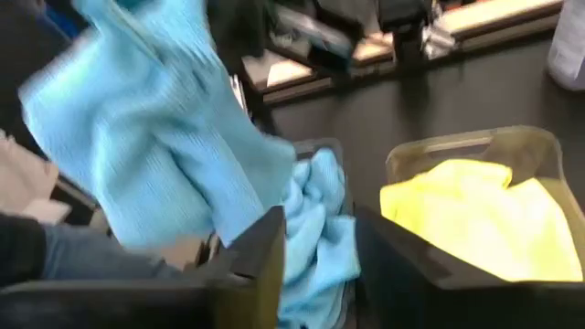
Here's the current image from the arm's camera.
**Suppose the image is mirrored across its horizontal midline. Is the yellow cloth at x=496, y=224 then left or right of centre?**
right

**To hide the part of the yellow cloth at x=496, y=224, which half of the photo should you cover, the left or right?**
right

